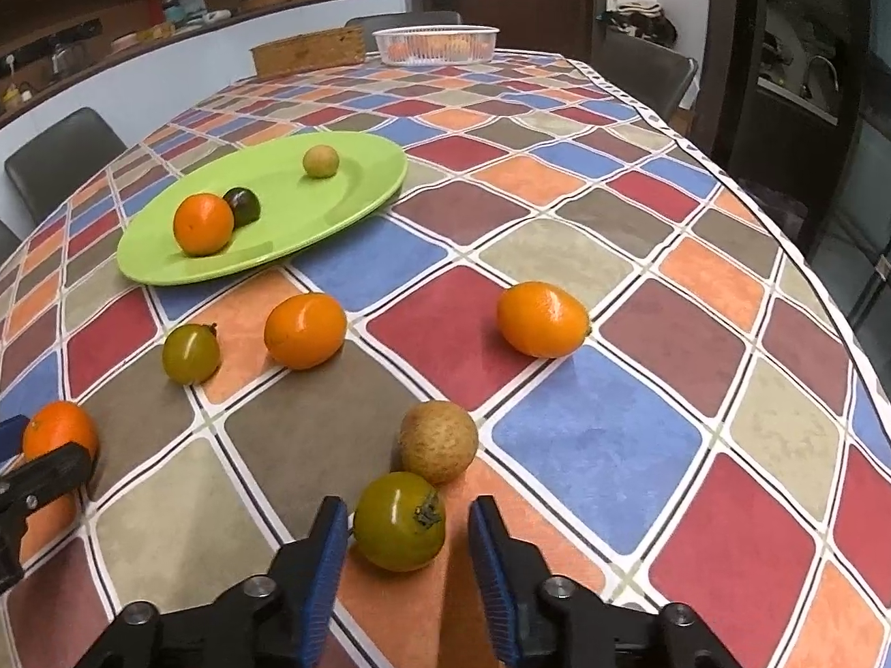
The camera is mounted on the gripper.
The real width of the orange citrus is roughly 34 mm.
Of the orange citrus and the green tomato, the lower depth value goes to the green tomato.
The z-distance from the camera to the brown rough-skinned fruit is 124 mm.
